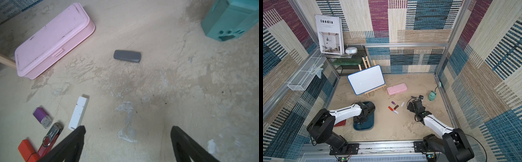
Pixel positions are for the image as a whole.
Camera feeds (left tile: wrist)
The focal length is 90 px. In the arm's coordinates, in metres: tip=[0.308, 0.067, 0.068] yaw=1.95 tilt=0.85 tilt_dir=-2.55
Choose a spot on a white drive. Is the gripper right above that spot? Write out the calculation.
White drive: at (79, 112)
Going straight down, the gripper lands at: (136, 126)
Offset right in the picture ~ -0.106 m
Offset up in the picture ~ 0.021 m
Picture right, in the arm's axes = (cos(yaw), sin(yaw)) = (cos(1.95), sin(1.95)) = (-0.370, 0.929)
Picture up, in the arm's axes = (-sin(yaw), cos(yaw)) = (-0.929, -0.370)
Move = offset right * picture right + offset up * picture up = -0.106 * (-0.370, 0.929) + 0.021 * (-0.929, -0.370) = (0.020, -0.106) m
Goal = tip + move = (0.308, 0.067) + (0.020, -0.106) = (0.328, -0.039) m
Distance to move = sqrt(0.020**2 + (-0.106)**2) = 0.108 m
Lined up (within 0.02 m)? 0.108 >= 0.02, so no
